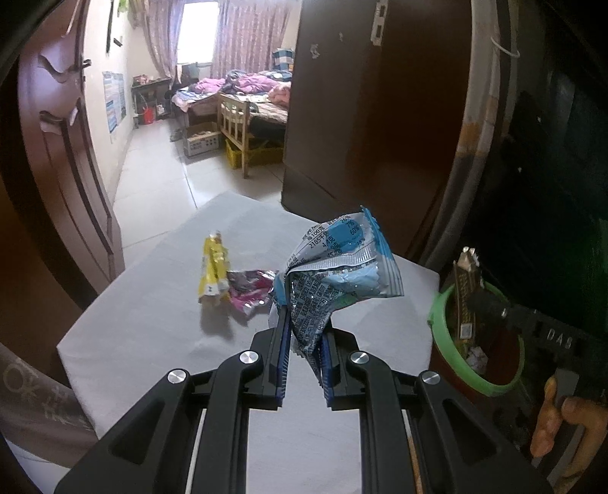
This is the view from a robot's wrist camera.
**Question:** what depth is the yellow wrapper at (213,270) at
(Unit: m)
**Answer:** 0.316 m

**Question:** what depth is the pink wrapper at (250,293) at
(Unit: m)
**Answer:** 0.336 m

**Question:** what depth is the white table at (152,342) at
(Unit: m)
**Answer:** 0.263 m

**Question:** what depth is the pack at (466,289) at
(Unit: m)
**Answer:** 0.168 m

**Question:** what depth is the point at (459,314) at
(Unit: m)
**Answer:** 0.172 m

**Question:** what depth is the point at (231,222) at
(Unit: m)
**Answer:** 0.465 m

